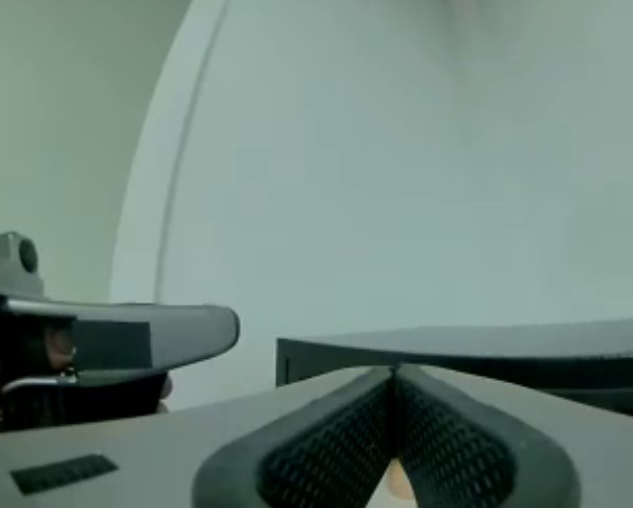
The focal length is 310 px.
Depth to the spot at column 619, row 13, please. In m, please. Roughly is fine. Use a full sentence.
From the viewpoint of this photo, the spot at column 619, row 13 is 0.47 m away.
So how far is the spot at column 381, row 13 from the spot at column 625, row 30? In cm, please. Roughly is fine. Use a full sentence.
Between the spot at column 381, row 13 and the spot at column 625, row 30, the distance is 89 cm.
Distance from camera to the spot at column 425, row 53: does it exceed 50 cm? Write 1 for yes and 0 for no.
1
